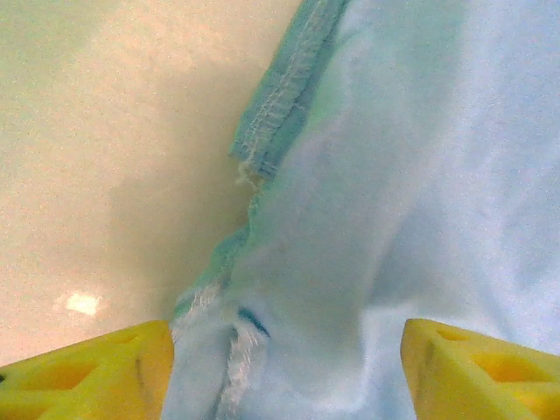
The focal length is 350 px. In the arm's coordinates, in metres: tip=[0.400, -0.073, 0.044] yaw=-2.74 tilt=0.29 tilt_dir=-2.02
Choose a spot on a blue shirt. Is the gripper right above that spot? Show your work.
Blue shirt: pixel (394, 175)
Going straight down, the gripper lands at: (273, 302)
Offset right in the picture ≈ 0.039 m
Offset up in the picture ≈ 0.040 m
Picture right, in the arm's axes = (cos(yaw), sin(yaw)) = (cos(-2.74), sin(-2.74)) = (-0.920, -0.391)
Picture up, in the arm's axes = (-sin(yaw), cos(yaw)) = (0.391, -0.920)
Move = offset right · picture right + offset up · picture up = 0.039 · (-0.920, -0.391) + 0.040 · (0.391, -0.920) = (-0.020, -0.052) m
New position = tip + move = (0.400, -0.073) + (-0.020, -0.052) = (0.380, -0.125) m
Length of the move = √((-0.020)² + (-0.052)²) = 0.056 m
Lined up (within 0.02 m)? 0.056 ≥ 0.02, so no
